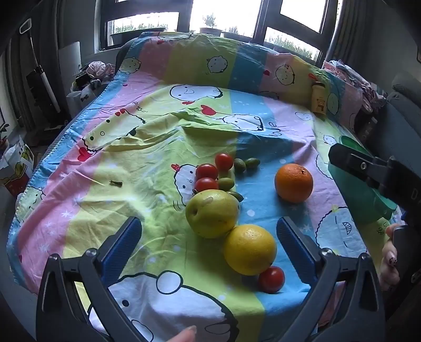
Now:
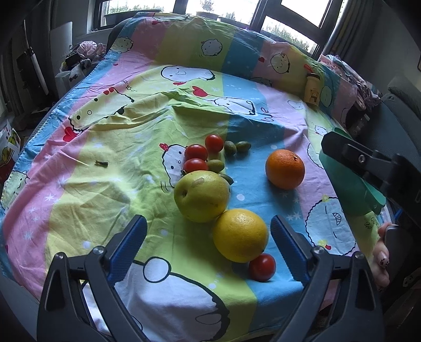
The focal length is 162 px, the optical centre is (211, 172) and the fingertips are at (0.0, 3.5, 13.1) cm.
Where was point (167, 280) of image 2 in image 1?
[179, 292]
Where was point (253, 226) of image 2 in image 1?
[261, 240]
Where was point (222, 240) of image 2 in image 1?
[232, 254]
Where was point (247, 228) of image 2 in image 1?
[255, 243]
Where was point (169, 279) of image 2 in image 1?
[180, 291]
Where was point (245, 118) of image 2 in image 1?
[253, 135]
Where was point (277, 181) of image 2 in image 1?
[286, 195]
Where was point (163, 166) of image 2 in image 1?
[175, 185]
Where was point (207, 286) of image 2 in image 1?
[217, 297]
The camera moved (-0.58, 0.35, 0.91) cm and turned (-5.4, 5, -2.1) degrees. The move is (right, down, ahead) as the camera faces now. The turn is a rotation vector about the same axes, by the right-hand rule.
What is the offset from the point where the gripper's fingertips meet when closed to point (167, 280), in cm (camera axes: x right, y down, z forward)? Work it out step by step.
Same point in image 1: (179, 292)
Lens distortion: too large to triangulate
Estimated depth ≈ 11.1 cm
Right of the camera ≈ -3.7 cm
Down from the camera ≈ 9.2 cm
From the fingertips = (right, down, depth) - fingertips = (-3.7, 9.2, 11.1) - (0.0, 3.5, 13.1) = (-3.7, 5.7, -2.0) cm
Is that point where the fingertips would close? no
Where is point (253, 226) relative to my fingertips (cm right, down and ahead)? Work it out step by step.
Same point in image 1: (261, 240)
Lens distortion: too large to triangulate
Estimated depth ≈ 13.5 cm
Right of the camera ≈ 3.8 cm
Down from the camera ≈ 4.8 cm
From the fingertips = (right, down, depth) - fingertips = (3.8, 4.8, 13.5) - (0.0, 3.5, 13.1) = (3.8, 1.3, 0.4) cm
Is that point where the fingertips would close? maybe
